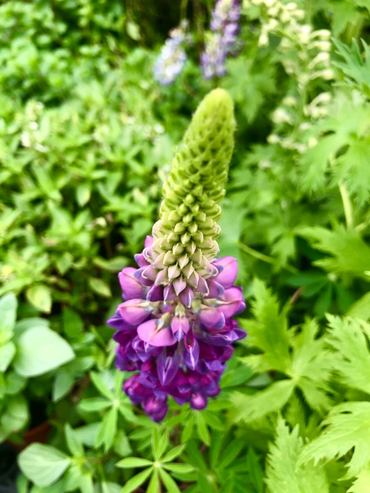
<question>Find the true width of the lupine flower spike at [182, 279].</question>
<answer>around 4.4 cm</answer>
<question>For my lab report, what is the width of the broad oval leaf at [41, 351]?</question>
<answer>around 2.9 cm</answer>
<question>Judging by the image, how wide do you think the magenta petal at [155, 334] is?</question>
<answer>around 0.9 cm</answer>
